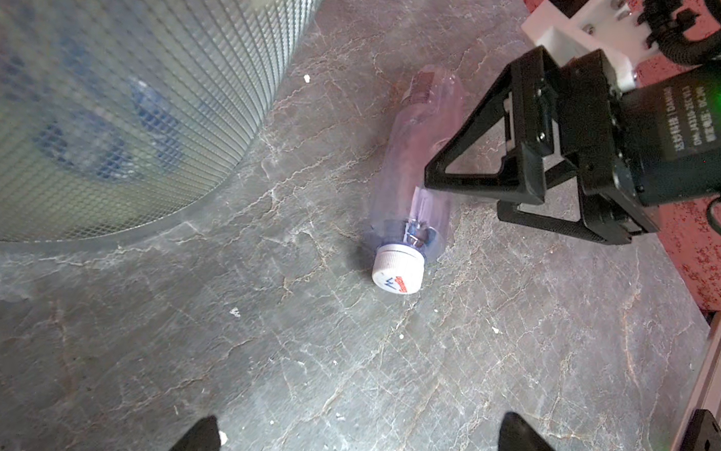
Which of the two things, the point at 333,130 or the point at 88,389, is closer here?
the point at 88,389

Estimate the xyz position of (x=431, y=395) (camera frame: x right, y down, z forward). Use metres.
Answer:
(0.049, 0.110, 0.236)

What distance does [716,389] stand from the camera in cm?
43.0

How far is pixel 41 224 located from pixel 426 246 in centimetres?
19.2

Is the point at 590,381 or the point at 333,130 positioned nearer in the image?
the point at 333,130

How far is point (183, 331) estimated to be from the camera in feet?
0.590

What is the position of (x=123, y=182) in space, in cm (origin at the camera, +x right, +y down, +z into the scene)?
(-9.1, -1.5, 13.2)

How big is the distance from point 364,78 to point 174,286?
0.227 m

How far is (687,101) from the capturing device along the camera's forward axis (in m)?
0.155

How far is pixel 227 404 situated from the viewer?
17.7 cm

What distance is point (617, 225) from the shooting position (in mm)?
191

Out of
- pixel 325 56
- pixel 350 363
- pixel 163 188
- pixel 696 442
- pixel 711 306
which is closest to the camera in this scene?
pixel 163 188

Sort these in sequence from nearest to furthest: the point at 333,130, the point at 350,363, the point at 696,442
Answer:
the point at 350,363, the point at 333,130, the point at 696,442

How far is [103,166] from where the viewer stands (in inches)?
4.60

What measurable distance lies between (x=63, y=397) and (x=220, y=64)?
0.505ft

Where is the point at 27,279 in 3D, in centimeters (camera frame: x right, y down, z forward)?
(-15.4, 2.3, 15.7)

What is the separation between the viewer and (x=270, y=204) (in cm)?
22.9

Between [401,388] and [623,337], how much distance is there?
11.61 inches

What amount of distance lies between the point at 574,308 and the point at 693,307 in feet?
0.905

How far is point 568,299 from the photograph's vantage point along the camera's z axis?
348mm

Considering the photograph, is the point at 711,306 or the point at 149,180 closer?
the point at 149,180

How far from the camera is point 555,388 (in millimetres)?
295
